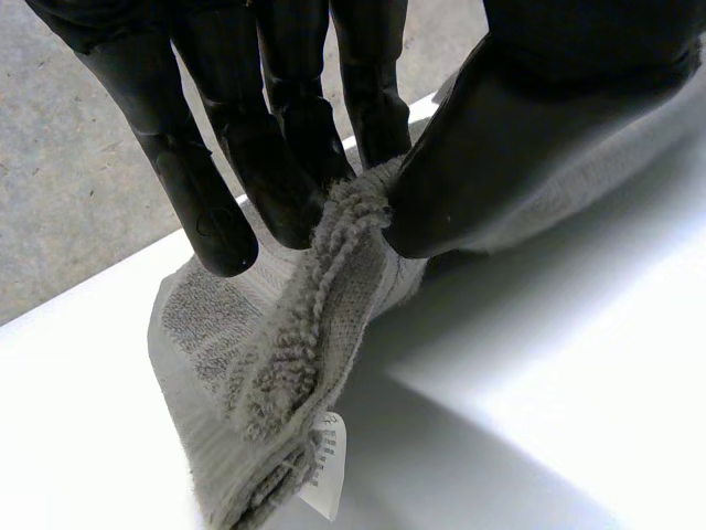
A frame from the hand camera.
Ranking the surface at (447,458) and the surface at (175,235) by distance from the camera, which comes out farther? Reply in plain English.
Of the surface at (447,458) and the surface at (175,235), the more remote from the camera is the surface at (175,235).

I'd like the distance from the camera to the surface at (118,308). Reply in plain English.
From where the picture was taken, the surface at (118,308) is about 508 mm away.

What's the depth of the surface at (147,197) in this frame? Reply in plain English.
From where the picture was taken, the surface at (147,197) is about 632 mm away.

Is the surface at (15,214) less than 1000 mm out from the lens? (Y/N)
Y.

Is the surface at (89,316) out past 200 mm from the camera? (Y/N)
Y.

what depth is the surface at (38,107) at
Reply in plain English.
The surface at (38,107) sits 545 mm from the camera.

